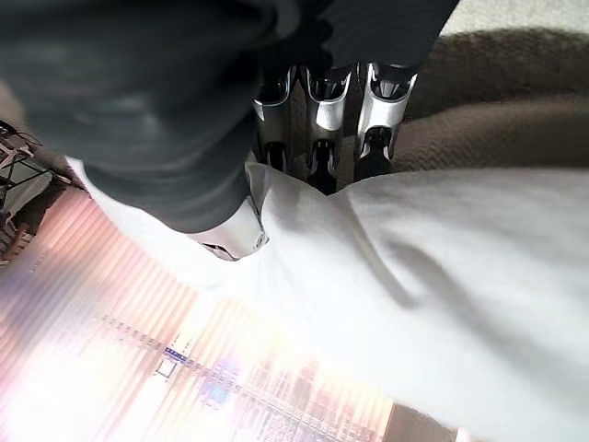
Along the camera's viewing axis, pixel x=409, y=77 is 9.1 centimetres out.
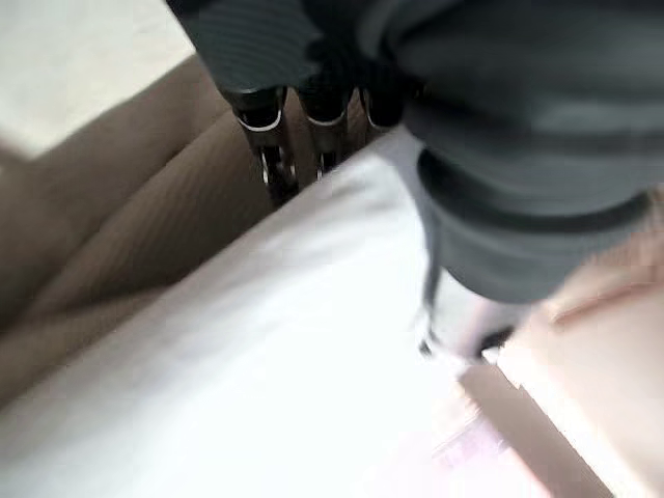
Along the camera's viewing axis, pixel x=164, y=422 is 8.8 centimetres out.
